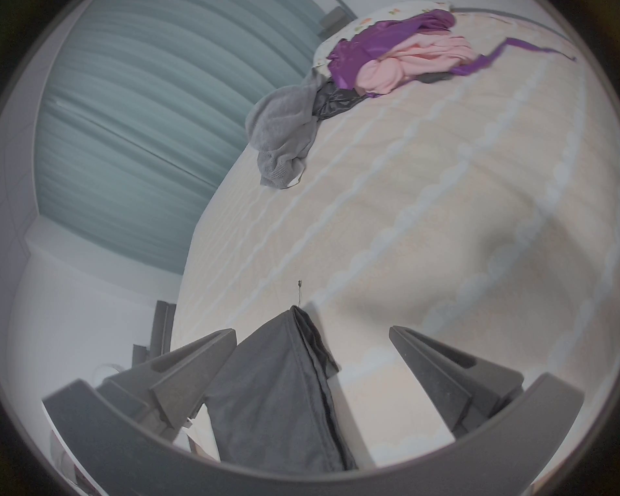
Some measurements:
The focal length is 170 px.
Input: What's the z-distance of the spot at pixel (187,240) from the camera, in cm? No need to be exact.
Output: 175 centimetres.
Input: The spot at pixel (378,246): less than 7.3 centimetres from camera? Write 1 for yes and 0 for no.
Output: 0
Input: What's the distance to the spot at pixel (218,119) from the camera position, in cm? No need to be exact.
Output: About 101 centimetres.
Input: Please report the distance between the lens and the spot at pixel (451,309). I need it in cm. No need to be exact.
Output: Looks like 9 centimetres.
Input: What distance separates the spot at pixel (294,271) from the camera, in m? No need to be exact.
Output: About 0.21 metres.
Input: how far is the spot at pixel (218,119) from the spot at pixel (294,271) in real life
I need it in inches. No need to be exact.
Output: Just about 58 inches.
